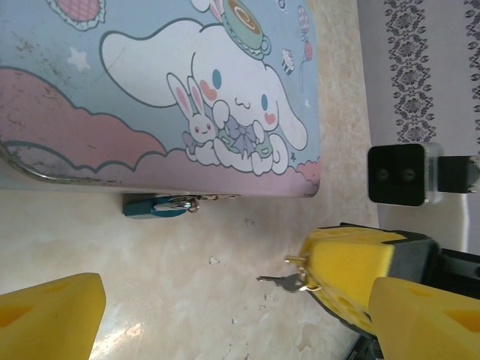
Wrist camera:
If the robot visits the small teal-grey metal padlock at pixel (156,206) first and then the thin dark metal key at pixel (275,281), which way does it travel between them, right or left? Answer: Right.
A vertical partition drawn in the image halfway between the small teal-grey metal padlock at pixel (156,206) and the thin dark metal key at pixel (275,281) splits the picture in two. Which part holds the small teal-grey metal padlock at pixel (156,206): right or left? Answer: Left.
Measuring in pixels up from the bottom edge of the photo, is the thin dark metal key at pixel (275,281) at a lesser height than the small teal-grey metal padlock at pixel (156,206)? Answer: Yes.
